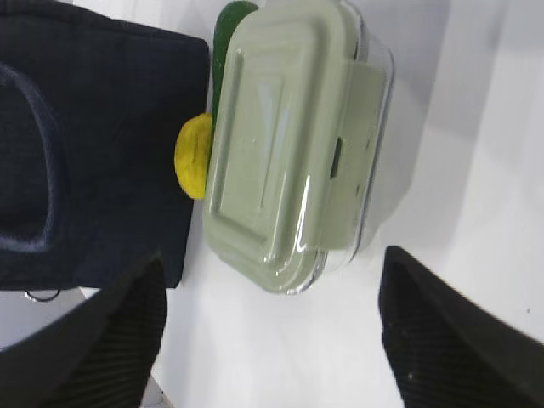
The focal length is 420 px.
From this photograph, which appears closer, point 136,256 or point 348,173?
point 348,173

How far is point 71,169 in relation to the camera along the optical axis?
314mm

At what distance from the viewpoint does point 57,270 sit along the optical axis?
334mm

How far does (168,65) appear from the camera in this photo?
14.06 inches

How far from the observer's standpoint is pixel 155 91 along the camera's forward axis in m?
0.349

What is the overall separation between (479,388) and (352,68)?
14.0 cm

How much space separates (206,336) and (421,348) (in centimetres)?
30.2

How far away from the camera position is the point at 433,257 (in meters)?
0.200

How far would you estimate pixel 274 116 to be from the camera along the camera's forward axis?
20.8 centimetres

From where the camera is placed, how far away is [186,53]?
36.6cm

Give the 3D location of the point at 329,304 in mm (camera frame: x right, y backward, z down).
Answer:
(33, -252, 70)

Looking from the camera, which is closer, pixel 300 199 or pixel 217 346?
pixel 300 199

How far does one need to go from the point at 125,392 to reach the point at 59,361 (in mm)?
27

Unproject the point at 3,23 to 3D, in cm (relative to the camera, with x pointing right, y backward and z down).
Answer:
(-18.3, -28.4, -11.2)

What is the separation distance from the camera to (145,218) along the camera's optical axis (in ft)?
1.182

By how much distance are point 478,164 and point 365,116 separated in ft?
0.177

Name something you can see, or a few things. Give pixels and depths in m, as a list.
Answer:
- lunch box (289, 144): 0.194 m

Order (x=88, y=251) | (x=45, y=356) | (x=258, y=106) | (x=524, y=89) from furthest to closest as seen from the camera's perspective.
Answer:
(x=88, y=251)
(x=258, y=106)
(x=524, y=89)
(x=45, y=356)
